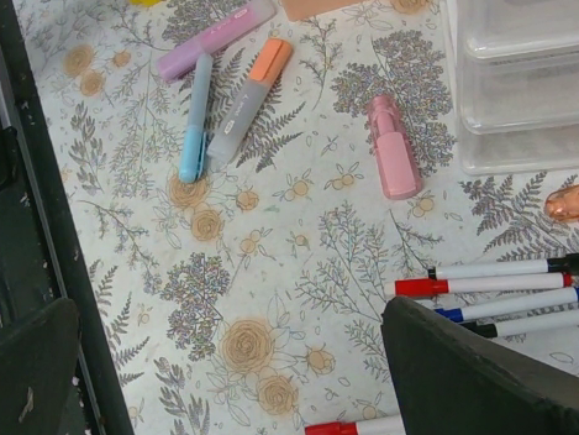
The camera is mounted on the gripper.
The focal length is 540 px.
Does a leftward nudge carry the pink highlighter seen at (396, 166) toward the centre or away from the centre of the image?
toward the centre
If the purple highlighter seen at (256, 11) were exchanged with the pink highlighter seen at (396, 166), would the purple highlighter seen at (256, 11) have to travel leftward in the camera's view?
no
